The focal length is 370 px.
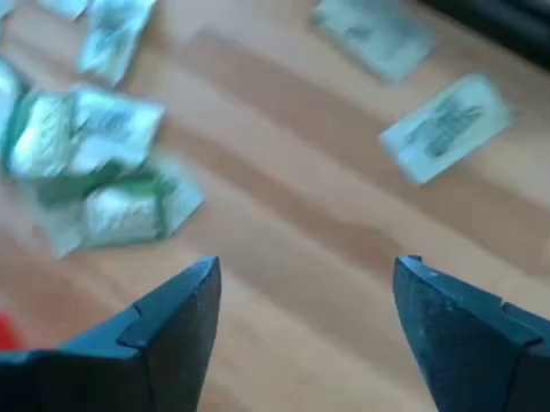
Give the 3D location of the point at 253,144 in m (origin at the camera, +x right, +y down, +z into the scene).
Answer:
(-0.012, -0.035, 0.212)

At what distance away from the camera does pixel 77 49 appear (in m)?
0.226

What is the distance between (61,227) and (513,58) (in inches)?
10.80

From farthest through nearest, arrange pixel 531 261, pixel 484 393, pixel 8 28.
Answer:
1. pixel 8 28
2. pixel 531 261
3. pixel 484 393

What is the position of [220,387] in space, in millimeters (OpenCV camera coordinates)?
(-31, 104, 210)

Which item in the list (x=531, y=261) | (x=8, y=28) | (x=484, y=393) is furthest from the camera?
(x=8, y=28)

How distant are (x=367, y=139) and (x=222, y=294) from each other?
119 mm

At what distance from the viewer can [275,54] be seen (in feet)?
0.693

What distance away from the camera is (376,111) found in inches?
8.03

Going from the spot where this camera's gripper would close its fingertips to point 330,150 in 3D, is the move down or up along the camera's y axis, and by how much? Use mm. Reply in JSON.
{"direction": "up", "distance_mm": 50}

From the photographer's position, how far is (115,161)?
0.712ft

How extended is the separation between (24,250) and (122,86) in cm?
11.8

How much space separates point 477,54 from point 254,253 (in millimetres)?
163

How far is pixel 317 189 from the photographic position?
8.14 inches

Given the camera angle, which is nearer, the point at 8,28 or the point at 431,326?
the point at 431,326

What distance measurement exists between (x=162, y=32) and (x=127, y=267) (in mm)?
141

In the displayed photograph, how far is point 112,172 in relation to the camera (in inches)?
8.56

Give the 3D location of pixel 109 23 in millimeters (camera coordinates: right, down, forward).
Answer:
(-99, -109, 220)

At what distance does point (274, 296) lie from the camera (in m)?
0.208

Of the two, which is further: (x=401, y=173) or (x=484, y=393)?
(x=401, y=173)

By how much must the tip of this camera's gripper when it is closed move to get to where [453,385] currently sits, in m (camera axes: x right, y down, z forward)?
(0.027, 0.019, -0.033)

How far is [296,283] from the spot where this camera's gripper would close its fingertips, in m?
0.101

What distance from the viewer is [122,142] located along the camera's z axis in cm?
21.7

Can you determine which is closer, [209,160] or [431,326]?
[431,326]

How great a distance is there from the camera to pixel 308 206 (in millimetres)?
207

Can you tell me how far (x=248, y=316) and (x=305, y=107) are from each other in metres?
0.123

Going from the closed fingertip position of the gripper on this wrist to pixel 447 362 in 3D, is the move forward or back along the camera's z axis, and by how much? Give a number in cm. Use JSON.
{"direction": "back", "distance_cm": 3.1}
